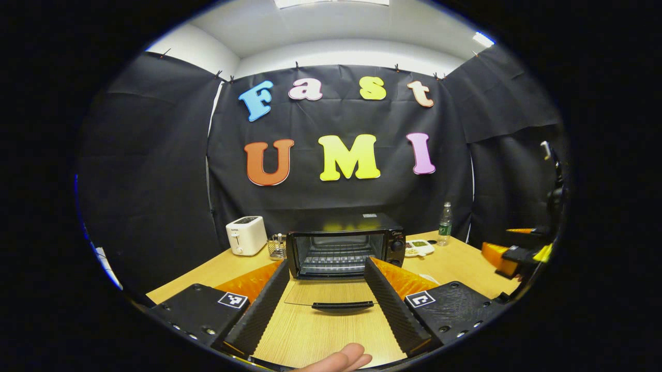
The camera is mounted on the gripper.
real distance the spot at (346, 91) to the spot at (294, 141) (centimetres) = 52.2
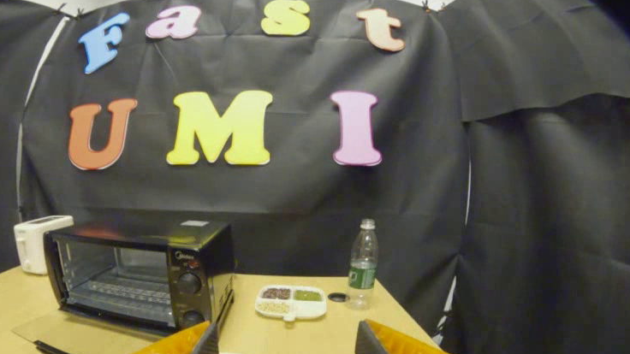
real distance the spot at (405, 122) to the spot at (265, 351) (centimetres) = 92.8
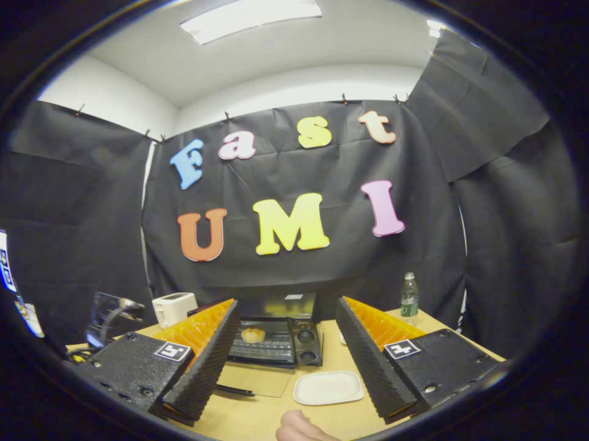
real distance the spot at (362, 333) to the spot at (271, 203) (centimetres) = 93.3
